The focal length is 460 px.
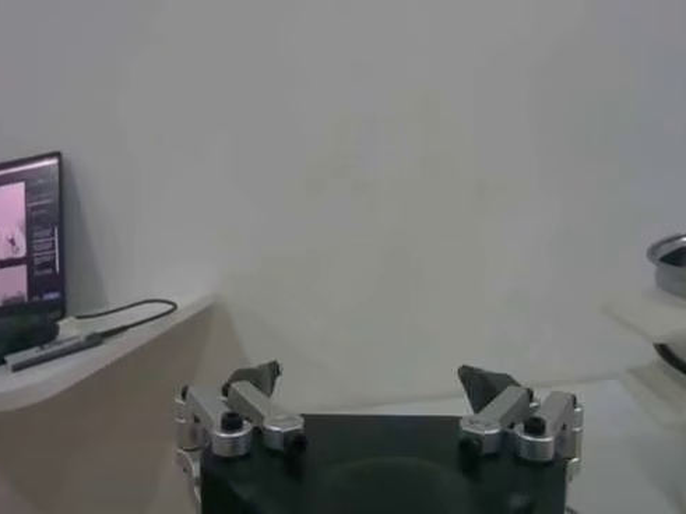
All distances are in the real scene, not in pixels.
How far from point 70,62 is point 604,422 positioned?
2.916ft

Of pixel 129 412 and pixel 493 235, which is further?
pixel 129 412

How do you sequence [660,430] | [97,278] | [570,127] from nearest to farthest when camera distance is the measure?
[660,430], [570,127], [97,278]

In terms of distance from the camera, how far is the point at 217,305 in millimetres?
705

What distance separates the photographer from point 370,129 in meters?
0.638

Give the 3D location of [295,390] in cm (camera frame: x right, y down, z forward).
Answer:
(-7.2, 20.2, 69.9)

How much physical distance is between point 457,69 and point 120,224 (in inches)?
21.54

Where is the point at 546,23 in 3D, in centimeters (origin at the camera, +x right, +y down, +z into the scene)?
(26.3, -30.1, 58.3)

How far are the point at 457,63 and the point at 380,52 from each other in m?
0.105

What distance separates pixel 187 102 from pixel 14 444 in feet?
2.195

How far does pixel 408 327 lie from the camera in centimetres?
65.9

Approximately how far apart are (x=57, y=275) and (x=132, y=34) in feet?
1.229

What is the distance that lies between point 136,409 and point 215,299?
239 mm

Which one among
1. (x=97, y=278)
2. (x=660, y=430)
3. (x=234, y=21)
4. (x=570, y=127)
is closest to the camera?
(x=660, y=430)

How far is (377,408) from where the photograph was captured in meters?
0.664

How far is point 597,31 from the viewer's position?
57.4 cm

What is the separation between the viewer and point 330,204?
65.9 cm

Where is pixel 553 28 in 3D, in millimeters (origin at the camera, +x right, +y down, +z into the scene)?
(272, -294, 583)

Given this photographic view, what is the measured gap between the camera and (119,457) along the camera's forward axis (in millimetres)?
772

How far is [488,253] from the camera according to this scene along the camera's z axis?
629 mm

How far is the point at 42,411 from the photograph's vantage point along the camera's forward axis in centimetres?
78.8

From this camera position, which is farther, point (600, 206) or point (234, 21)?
point (234, 21)
